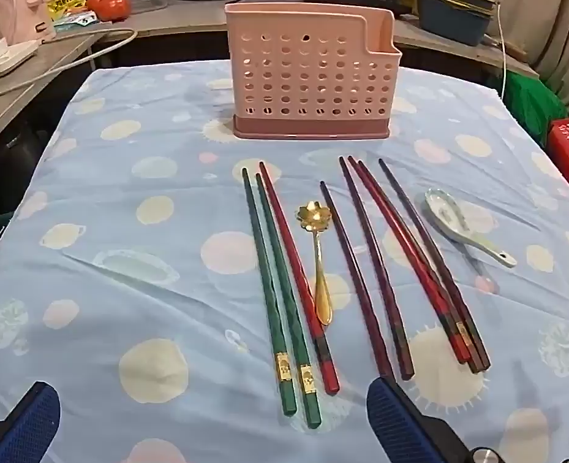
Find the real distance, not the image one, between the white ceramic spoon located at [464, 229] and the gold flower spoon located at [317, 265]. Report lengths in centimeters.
Around 15.7 cm.

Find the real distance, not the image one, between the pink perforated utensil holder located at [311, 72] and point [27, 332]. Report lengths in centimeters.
Around 35.6 cm.

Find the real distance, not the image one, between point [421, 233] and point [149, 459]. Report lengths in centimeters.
Around 27.8 cm.

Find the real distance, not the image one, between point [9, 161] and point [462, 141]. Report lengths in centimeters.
Around 74.1 cm.

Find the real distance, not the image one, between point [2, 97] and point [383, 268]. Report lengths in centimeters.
Around 53.6 cm.

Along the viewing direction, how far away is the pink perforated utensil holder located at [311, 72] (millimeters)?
The camera is 370 mm from the pink perforated utensil holder located at [311, 72].

